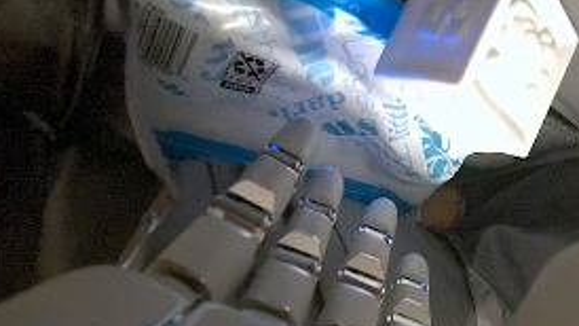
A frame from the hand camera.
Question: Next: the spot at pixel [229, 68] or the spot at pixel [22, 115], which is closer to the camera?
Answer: The spot at pixel [22, 115].

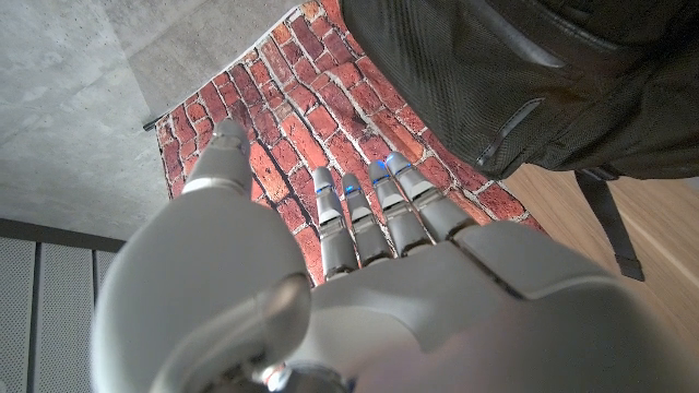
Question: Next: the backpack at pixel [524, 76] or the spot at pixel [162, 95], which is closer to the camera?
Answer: The backpack at pixel [524, 76].

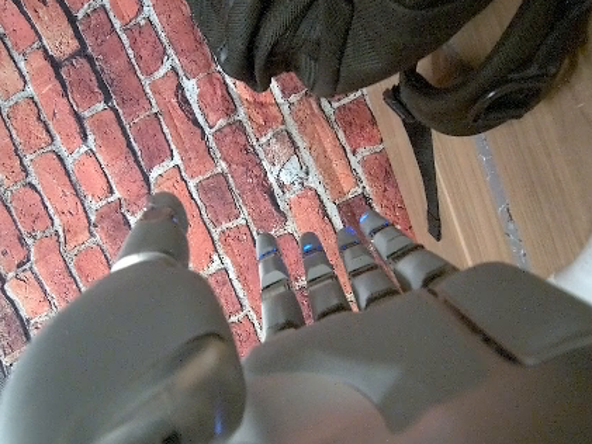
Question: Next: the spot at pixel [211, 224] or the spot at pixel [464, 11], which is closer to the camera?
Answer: The spot at pixel [464, 11].

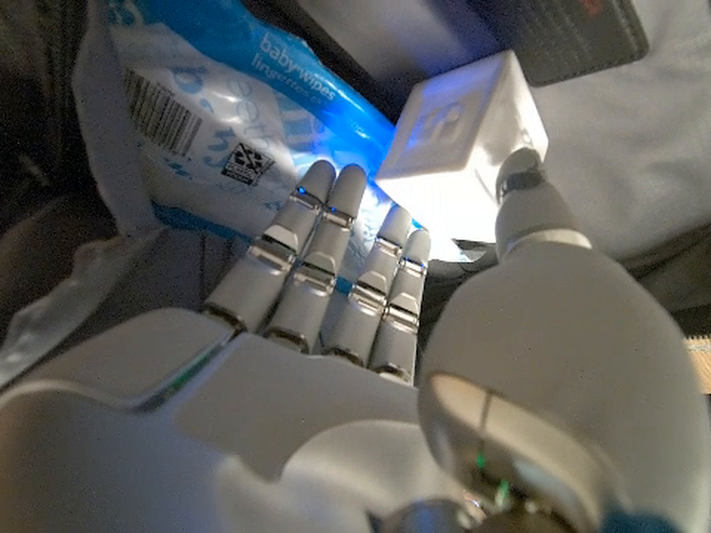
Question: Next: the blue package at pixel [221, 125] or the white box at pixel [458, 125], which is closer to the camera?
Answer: The white box.

